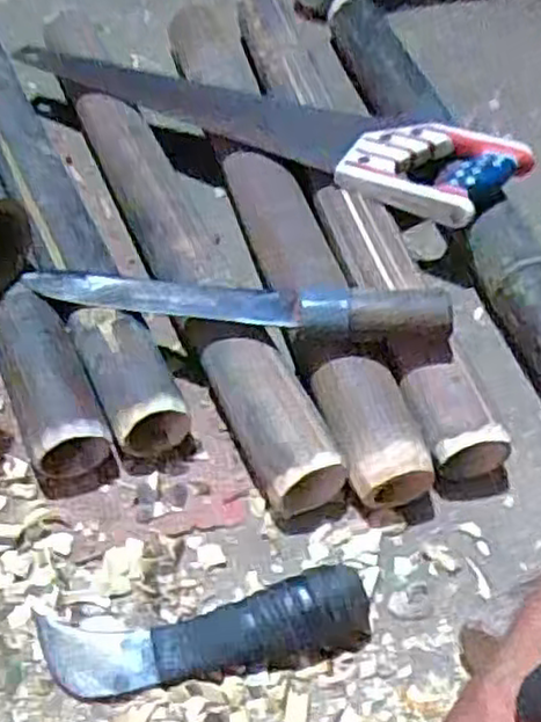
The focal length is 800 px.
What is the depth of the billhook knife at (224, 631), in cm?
51.1
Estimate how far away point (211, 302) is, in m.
0.59
